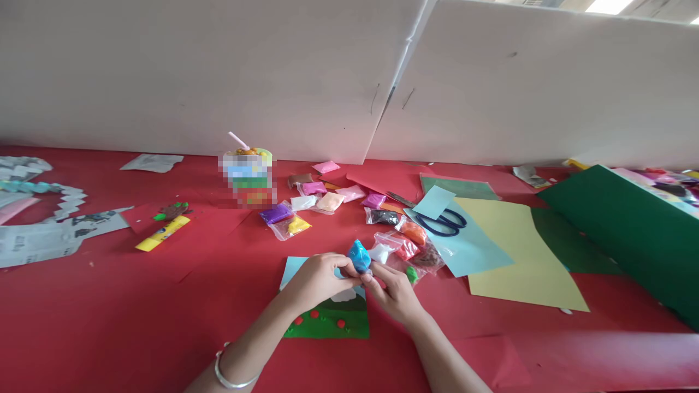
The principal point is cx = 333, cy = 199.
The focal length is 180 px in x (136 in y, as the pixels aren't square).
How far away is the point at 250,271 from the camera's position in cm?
32.3

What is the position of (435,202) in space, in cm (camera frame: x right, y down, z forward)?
(26.6, 1.2, 45.9)

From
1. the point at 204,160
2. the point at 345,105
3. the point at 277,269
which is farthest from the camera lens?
the point at 204,160

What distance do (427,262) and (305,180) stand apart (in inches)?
14.71

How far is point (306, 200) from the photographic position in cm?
43.1

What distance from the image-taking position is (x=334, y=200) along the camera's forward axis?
1.413 ft

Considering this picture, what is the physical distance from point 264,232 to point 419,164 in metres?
0.543

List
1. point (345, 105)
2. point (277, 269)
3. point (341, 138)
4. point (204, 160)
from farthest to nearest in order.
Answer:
point (204, 160) > point (341, 138) > point (345, 105) > point (277, 269)

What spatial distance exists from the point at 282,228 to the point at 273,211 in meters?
0.058

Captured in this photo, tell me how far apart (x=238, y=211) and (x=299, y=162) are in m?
0.254

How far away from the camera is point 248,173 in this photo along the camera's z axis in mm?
479

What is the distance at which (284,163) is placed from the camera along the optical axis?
52.9 centimetres

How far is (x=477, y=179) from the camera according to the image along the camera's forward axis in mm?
562

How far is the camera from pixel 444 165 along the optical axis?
59.8 cm

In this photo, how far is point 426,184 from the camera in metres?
0.507

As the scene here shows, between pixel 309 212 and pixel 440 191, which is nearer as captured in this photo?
pixel 309 212

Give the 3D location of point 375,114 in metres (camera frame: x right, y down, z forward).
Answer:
(0.096, -0.253, 0.399)

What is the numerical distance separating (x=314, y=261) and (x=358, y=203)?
0.796 feet

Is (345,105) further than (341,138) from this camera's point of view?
No

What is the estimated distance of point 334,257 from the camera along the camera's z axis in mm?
250

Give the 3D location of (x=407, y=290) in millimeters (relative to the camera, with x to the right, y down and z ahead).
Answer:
(105, 172, 250)

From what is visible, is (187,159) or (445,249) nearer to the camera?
(445,249)

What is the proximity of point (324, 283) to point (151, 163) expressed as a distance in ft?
2.070
